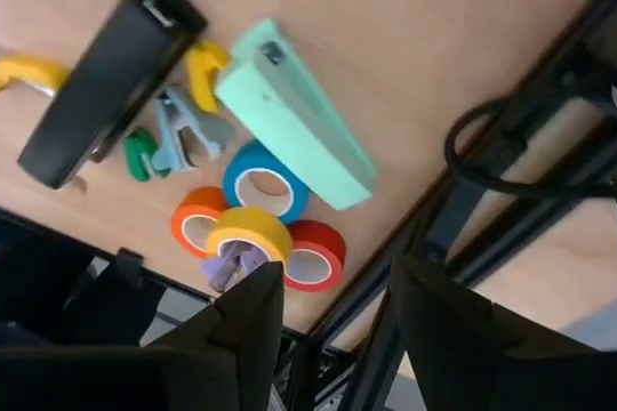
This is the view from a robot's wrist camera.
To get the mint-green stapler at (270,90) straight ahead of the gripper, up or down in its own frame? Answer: up
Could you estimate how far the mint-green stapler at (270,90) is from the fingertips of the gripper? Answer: 10.7 cm
